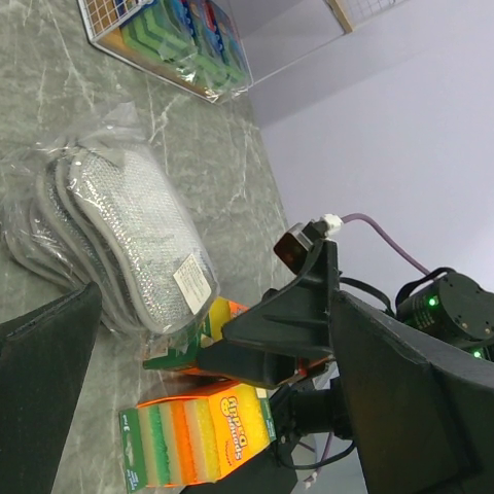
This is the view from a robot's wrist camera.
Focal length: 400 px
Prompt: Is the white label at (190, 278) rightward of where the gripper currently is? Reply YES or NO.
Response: NO

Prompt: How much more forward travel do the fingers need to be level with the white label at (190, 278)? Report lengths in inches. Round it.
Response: approximately 4 in

